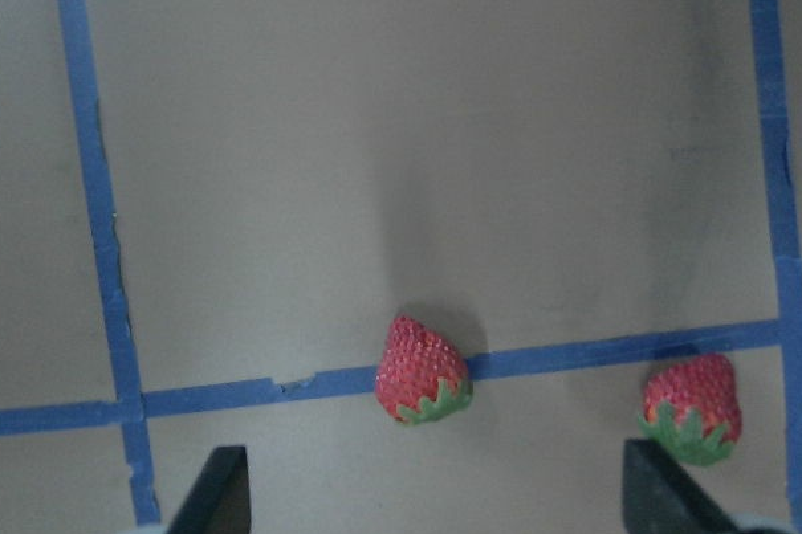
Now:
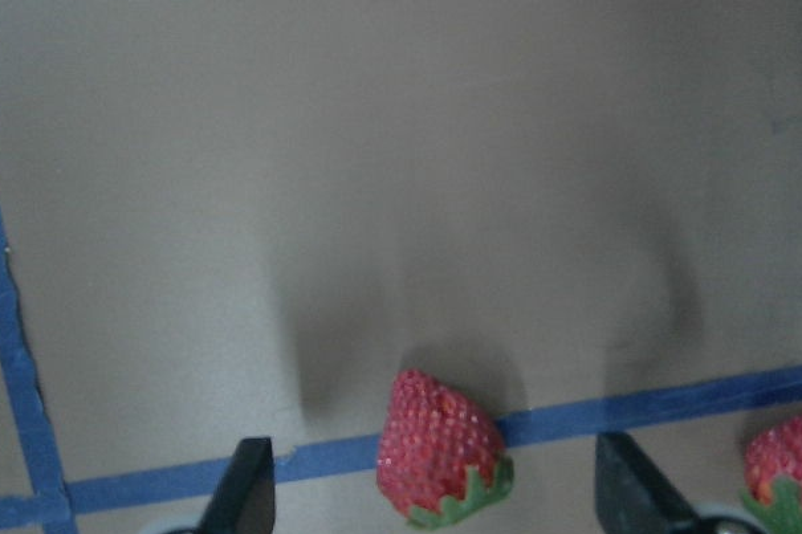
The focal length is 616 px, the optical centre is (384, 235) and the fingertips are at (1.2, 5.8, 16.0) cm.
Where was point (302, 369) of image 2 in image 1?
[324, 314]
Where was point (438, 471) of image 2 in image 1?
[418, 381]
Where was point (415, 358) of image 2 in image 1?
[407, 309]
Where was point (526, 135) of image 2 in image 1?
[494, 151]
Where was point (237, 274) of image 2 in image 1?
[281, 242]
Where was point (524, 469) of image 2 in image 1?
[483, 396]
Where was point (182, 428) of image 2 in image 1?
[233, 355]
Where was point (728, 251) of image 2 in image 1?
[636, 242]
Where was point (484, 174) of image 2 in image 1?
[463, 177]
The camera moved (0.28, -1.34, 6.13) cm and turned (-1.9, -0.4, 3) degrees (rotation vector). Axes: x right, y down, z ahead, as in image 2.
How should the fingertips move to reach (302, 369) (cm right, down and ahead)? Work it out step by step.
Match in image 1: (324, 314)
Lens distortion: small
Corrected for the turn = (324, 314) rotated by (1.9, 0.4, -3) degrees = (332, 296)
Shift in y = 296 − 369 = -73 px
Pixels from centre = 296 − 235 = 61 px
Depth = (focal length × move down − pixels from centre × move ahead) ÷ shift = (616 × (-1.34) − 61 × 6.13) ÷ (-73) = (-825.44 − 373.93) ÷ (-73) = -1199.37 ÷ (-73) = 16.4 cm
Right of the camera = (x − centre x) × depth ÷ focal length = (302 − 384) × 16.4 ÷ 616 = -2.2 cm
Down from the camera = (y − centre y) × depth ÷ focal length = (369 − 235) × 16.4 ÷ 616 = 3.6 cm
Offset = (right, down, depth) − fingertips = (-2.2, 3.6, 16.4) − (1.2, 5.8, 16.0) = (-3.4, -2.2, 0.4) cm
Between the fingers? no
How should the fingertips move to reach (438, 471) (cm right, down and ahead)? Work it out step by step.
Match in image 1: (418, 381)
Lens distortion: small
Corrected for the turn = (418, 381) rotated by (1.9, 0.4, -3) degrees = (429, 358)
Shift in y = 358 − 471 = -113 px
Pixels from centre = 358 − 235 = 123 px
Depth = (focal length × move down − pixels from centre × move ahead) ÷ shift = (616 × (-1.34) − 123 × 6.13) ÷ (-113) = (-825.44 − 753.99) ÷ (-113) = -1579.43 ÷ (-113) = 14.0 cm
Right of the camera = (x − centre x) × depth ÷ focal length = (438 − 384) × 14.0 ÷ 616 = 1.2 cm
Down from the camera = (y − centre y) × depth ÷ focal length = (471 − 235) × 14.0 ÷ 616 = 5.4 cm
Offset = (right, down, depth) − fingertips = (1.2, 5.4, 14.0) − (1.2, 5.8, 16.0) = (0.0, -0.4, -2.0) cm
Between the fingers? yes
